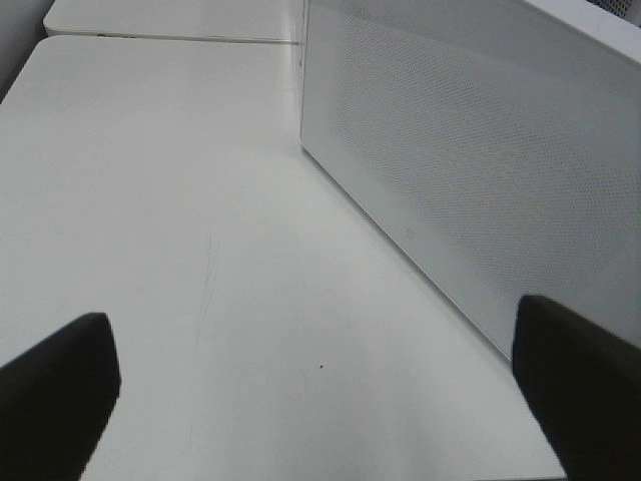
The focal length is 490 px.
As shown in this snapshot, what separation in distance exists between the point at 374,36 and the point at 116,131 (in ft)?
0.988

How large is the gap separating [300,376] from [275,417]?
32 mm

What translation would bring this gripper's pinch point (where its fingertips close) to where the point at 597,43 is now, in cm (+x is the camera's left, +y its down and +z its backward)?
(-12.3, -10.9, -9.9)

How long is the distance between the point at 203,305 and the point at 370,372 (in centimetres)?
13.6

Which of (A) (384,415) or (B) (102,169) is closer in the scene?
(A) (384,415)

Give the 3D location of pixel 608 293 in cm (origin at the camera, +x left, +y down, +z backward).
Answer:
(-15.5, 4.0, -26.8)

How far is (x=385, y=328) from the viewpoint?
373 millimetres

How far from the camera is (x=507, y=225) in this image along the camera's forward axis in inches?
12.30

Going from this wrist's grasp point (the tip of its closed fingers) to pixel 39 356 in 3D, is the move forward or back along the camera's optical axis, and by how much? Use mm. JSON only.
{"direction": "back", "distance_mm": 25}

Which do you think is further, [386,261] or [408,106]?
[386,261]

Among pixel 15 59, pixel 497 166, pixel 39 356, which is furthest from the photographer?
pixel 15 59

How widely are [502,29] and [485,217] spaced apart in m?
0.120

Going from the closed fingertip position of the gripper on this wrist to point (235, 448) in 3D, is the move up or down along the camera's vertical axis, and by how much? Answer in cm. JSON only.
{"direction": "down", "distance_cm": 11.4}

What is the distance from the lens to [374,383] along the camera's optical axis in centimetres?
34.5

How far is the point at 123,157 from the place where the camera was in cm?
49.3

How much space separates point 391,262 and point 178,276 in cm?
17.4

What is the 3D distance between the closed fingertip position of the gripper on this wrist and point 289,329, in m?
0.256

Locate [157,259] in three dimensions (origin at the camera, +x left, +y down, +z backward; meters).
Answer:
(0.133, 0.033, -0.411)

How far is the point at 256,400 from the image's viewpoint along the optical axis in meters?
0.336

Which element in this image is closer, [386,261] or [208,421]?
[208,421]

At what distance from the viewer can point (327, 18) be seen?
0.377 m

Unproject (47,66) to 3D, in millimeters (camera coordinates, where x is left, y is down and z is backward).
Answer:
(327, -183, -602)

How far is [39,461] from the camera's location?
9.0 cm

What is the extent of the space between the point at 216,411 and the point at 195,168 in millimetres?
240

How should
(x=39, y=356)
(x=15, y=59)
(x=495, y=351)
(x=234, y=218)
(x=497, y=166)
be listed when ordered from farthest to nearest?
(x=15, y=59) > (x=234, y=218) > (x=495, y=351) > (x=497, y=166) > (x=39, y=356)

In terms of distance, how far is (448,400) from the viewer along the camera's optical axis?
13.35 inches

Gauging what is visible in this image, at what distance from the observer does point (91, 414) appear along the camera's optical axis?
10.8cm
